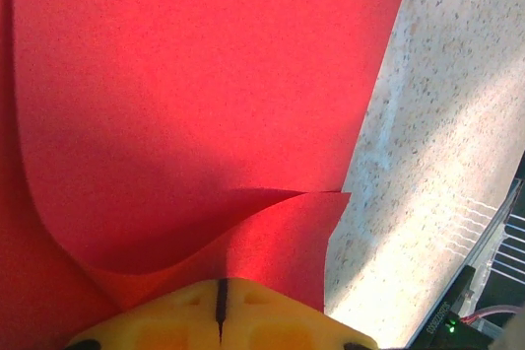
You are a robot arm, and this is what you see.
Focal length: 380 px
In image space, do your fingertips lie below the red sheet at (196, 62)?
yes
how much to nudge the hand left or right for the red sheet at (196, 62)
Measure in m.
0.004 to the left
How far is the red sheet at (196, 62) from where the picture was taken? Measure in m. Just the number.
0.067
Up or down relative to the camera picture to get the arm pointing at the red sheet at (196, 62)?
up
